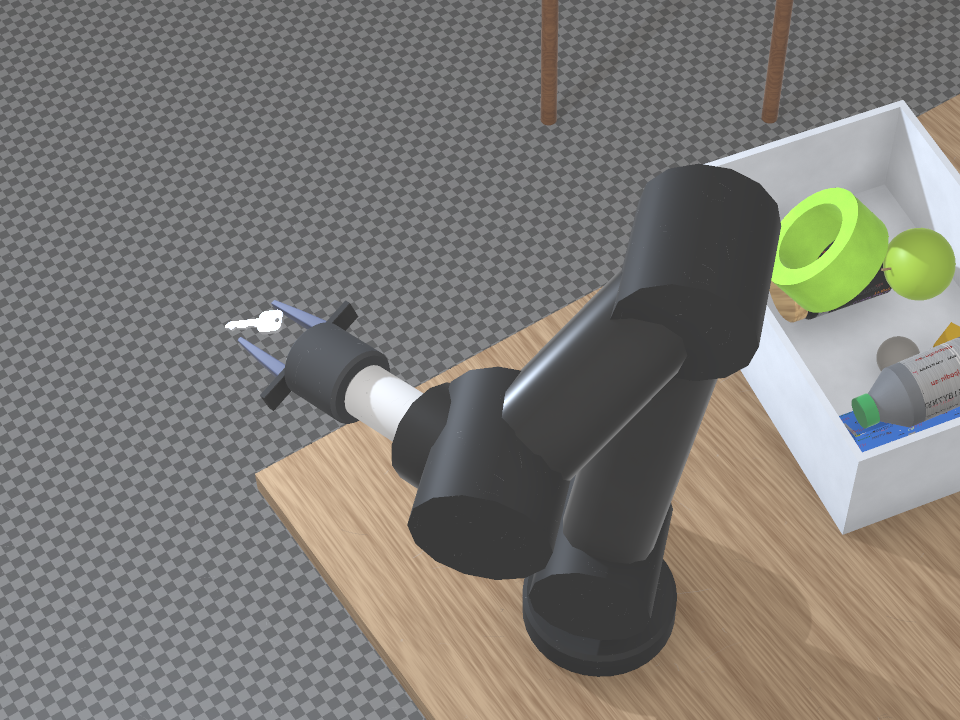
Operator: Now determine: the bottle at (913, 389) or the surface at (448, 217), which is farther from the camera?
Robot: surface at (448, 217)
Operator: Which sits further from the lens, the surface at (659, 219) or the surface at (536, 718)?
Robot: surface at (536, 718)
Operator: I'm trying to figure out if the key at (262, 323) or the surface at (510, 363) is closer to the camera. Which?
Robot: key at (262, 323)
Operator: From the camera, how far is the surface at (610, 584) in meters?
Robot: 1.75
